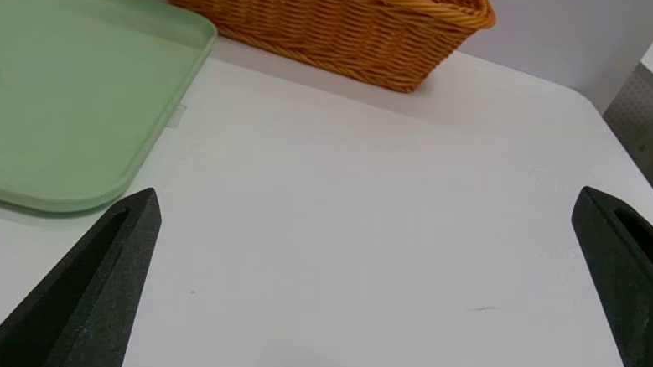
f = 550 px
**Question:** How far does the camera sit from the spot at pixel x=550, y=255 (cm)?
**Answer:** ~35 centimetres

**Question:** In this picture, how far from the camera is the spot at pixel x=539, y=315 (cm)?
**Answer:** ~30 centimetres

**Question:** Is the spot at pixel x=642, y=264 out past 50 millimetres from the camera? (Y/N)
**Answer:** Y

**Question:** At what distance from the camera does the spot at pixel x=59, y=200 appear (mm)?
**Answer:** ~250 millimetres

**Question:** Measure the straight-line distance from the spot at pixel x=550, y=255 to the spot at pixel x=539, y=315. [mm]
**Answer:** ~63 millimetres

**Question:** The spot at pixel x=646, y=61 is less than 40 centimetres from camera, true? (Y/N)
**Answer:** N

